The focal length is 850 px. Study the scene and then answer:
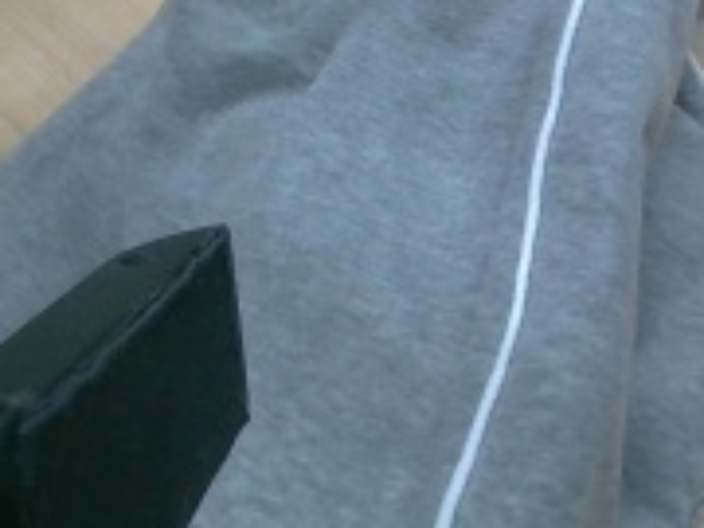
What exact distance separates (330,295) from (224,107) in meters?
0.083

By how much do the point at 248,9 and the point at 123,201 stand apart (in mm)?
61

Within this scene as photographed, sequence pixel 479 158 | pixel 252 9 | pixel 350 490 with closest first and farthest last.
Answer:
pixel 350 490 < pixel 479 158 < pixel 252 9

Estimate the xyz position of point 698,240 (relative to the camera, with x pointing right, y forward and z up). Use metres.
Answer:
(0.088, 0.206, 0.006)

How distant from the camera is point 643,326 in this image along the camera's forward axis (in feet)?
0.644

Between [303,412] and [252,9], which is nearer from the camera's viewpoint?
[303,412]

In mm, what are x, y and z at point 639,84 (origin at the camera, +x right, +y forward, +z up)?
(61, 171, 38)

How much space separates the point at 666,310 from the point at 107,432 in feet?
0.511

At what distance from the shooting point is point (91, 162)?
25.4 centimetres

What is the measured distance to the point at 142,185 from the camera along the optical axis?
0.238m

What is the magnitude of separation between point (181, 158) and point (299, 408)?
0.094m

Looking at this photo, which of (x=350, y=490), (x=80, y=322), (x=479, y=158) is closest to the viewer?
(x=80, y=322)

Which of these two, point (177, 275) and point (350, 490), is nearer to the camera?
point (177, 275)

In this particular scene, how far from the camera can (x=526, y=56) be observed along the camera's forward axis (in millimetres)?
197

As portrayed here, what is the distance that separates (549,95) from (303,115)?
0.207 feet

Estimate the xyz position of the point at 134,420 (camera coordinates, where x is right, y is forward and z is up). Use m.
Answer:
(-0.017, 0.078, -0.013)

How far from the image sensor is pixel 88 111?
0.274 metres

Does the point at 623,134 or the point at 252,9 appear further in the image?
the point at 252,9

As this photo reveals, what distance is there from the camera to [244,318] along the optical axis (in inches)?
7.26

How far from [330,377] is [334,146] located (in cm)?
5.6

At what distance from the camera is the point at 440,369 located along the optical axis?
0.174m

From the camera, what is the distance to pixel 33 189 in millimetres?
258

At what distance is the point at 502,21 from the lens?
20.8 centimetres
